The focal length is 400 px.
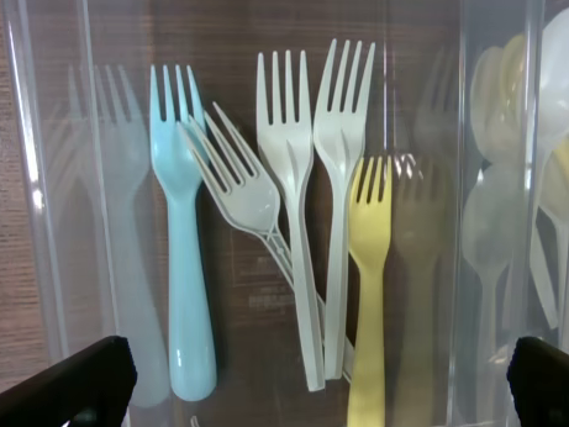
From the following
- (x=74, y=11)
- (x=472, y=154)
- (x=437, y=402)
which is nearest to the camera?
(x=74, y=11)

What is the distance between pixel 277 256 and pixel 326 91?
86mm

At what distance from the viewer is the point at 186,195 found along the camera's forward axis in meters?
0.19

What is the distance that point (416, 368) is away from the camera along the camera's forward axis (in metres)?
0.23

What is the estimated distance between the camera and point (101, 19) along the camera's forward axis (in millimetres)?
187

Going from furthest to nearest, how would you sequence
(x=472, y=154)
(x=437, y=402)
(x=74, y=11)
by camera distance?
(x=437, y=402) → (x=472, y=154) → (x=74, y=11)

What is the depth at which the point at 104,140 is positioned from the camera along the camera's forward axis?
194mm

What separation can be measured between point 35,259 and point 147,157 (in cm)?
7.1

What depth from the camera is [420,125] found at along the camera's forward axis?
206 millimetres

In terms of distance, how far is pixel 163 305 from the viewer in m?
0.21

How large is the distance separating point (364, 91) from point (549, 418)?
162mm

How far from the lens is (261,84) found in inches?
7.63

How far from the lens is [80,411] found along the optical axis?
81 mm

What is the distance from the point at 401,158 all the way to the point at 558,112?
0.260 ft

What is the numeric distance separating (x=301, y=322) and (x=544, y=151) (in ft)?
0.51

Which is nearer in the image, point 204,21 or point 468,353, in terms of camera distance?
point 204,21

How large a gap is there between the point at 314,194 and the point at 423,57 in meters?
0.09

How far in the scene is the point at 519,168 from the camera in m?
0.20

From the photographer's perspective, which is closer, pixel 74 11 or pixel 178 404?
pixel 74 11

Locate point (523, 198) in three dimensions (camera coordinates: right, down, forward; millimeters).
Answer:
(134, -9, 211)

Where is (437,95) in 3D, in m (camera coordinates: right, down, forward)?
(0.081, -0.063, 0.205)

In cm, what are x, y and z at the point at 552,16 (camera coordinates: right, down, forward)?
(14.6, -10.8, 20.3)
